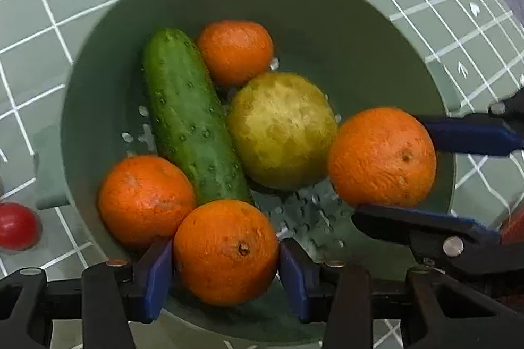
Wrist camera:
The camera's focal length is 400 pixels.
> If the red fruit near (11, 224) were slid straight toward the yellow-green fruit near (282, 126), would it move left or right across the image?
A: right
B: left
A
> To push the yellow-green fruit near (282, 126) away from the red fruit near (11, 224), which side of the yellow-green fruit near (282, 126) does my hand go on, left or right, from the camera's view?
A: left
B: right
A
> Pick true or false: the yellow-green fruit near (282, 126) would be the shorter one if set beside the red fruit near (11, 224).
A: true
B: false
B
